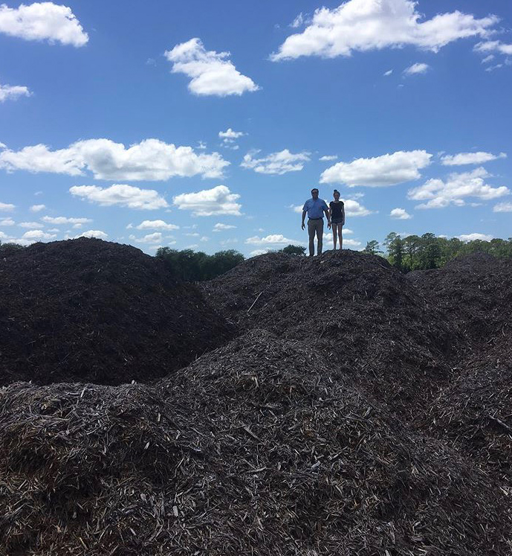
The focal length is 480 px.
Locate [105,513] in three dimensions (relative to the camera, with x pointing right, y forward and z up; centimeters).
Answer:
(-83, 264, -129)

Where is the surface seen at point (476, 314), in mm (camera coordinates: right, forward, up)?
(3859, 8383, -637)

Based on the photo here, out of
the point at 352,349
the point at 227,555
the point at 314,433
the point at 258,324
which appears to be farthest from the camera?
the point at 258,324

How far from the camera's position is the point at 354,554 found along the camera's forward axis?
2.71 m

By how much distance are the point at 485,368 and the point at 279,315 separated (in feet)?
10.8

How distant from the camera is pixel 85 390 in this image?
3.48 m

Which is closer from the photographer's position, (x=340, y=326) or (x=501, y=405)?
(x=501, y=405)

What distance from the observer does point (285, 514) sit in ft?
9.41

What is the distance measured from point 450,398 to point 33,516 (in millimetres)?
4041

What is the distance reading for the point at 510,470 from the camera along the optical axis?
4051 mm

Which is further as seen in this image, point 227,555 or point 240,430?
point 240,430

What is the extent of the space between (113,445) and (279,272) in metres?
7.83

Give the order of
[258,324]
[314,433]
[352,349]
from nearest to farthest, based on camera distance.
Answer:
[314,433], [352,349], [258,324]

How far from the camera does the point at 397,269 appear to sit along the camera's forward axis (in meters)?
9.59

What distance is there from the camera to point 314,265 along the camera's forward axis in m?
9.69

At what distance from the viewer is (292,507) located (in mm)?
2930

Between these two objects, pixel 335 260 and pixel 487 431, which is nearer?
pixel 487 431

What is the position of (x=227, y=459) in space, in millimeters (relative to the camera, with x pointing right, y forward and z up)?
(-194, 3209, -1214)

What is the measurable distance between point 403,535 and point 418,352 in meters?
3.83

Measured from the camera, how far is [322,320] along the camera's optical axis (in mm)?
7055

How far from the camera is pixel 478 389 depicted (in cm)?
500

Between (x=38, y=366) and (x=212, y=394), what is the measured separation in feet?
8.78

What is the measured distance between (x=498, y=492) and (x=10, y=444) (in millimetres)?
3602
